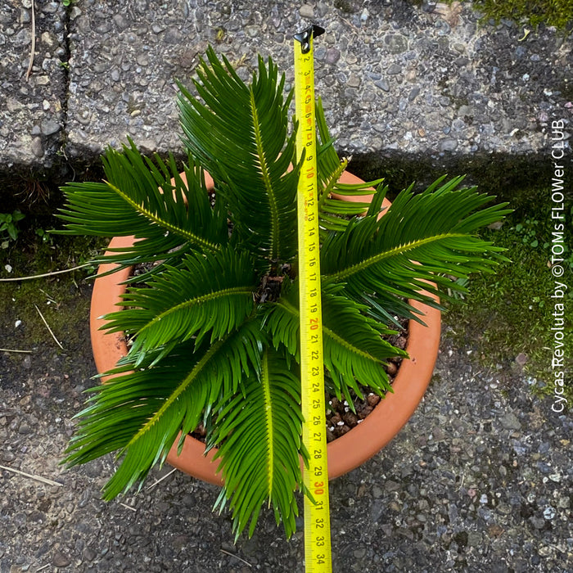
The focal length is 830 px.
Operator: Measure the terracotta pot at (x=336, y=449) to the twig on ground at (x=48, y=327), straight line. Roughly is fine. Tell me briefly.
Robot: About 30 centimetres, straight-line.
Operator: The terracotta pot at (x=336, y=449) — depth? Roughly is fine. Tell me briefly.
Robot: Close to 61 centimetres.
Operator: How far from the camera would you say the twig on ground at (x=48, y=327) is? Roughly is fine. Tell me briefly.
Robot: The twig on ground at (x=48, y=327) sits about 75 centimetres away.
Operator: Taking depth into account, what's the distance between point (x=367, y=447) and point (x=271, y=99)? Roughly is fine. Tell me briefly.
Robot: Straight line: 27 centimetres.
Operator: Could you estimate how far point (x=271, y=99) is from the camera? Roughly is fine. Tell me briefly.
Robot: Looks like 47 centimetres.
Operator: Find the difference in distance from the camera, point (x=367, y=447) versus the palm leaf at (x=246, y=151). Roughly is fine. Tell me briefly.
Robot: The gap is 12 centimetres.
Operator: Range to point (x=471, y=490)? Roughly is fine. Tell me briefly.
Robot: Somewhere near 72 centimetres.
